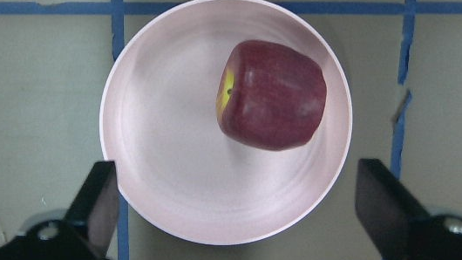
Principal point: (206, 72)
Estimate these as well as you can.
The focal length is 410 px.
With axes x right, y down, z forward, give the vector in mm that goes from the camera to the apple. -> (41, 20, 259)
